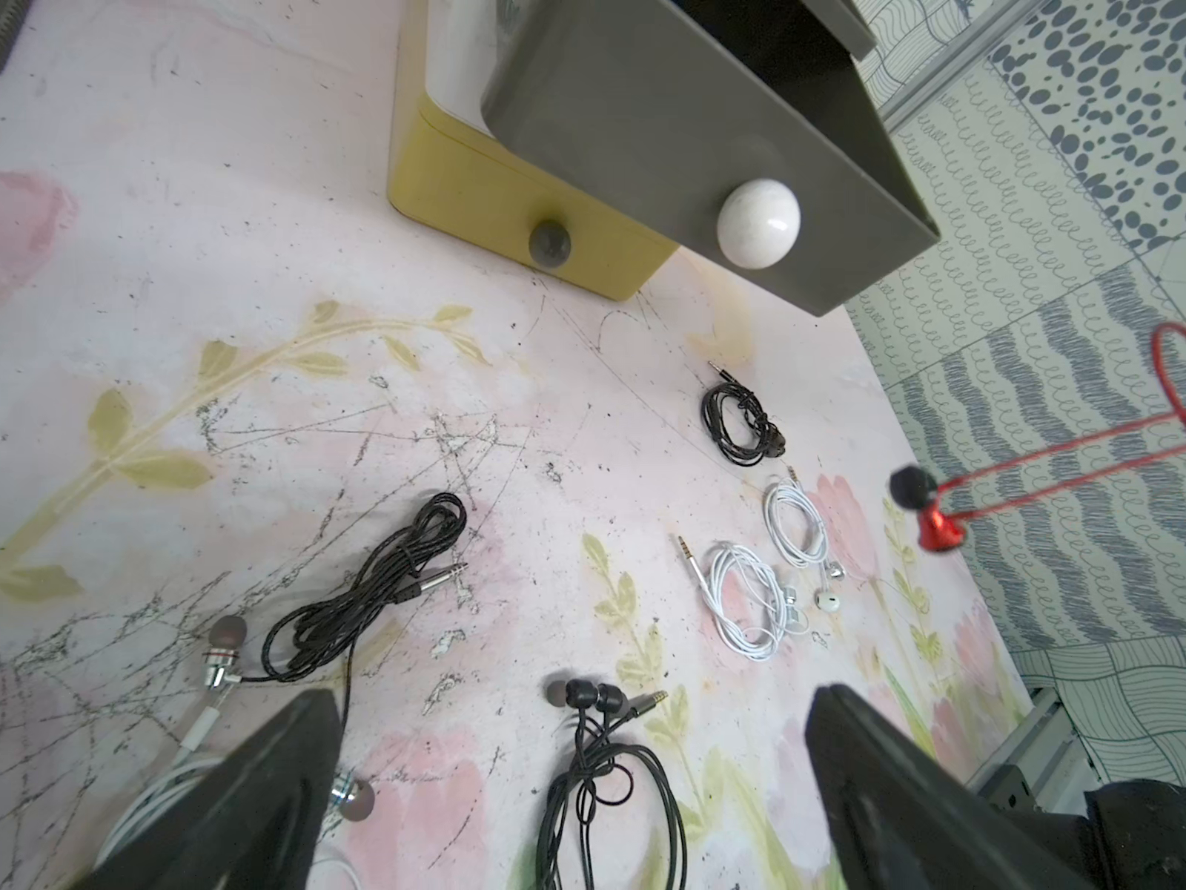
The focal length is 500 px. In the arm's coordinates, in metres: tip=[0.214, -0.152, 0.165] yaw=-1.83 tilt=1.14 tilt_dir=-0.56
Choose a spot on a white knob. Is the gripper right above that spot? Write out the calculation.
White knob: at (758, 220)
Spot straight below the gripper: (376, 752)
Error right in the image ≈ 0.057 m
Error up in the image ≈ 0.145 m
Image right, in the arm's axes = (cos(yaw), sin(yaw)) = (cos(-1.83), sin(-1.83)) = (-0.256, -0.967)
Image up, in the arm's axes = (-sin(yaw), cos(yaw)) = (0.967, -0.256)
Move = error right × image right + error up × image up = 0.057 × (-0.256, -0.967) + 0.145 × (0.967, -0.256) = (0.126, -0.092) m
Goal = tip + move = (0.214, -0.152) + (0.126, -0.092) = (0.340, -0.244) m
Distance to move = √(0.126² + (-0.092)²) = 0.156 m
Lined up (within 0.02 m)? 0.156 ≥ 0.02, so no
